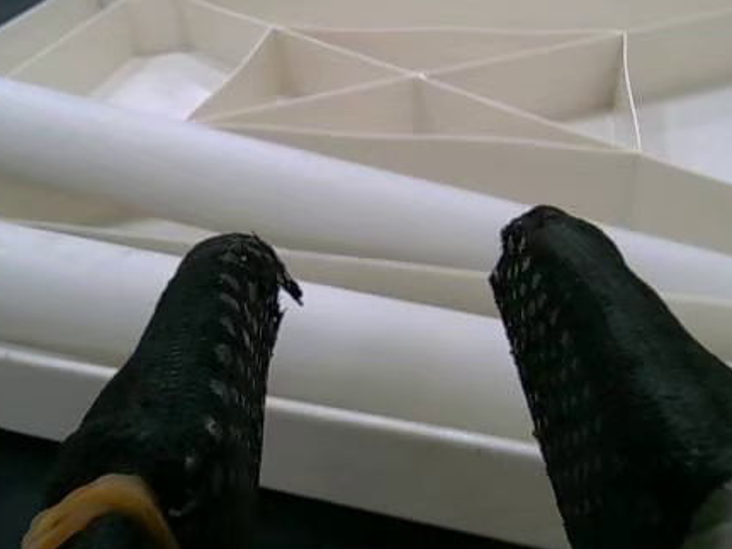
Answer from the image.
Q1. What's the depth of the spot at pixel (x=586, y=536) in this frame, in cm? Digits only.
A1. 7.2

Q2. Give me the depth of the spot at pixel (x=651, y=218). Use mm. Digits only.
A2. 209

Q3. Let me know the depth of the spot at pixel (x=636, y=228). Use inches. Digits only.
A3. 8.3

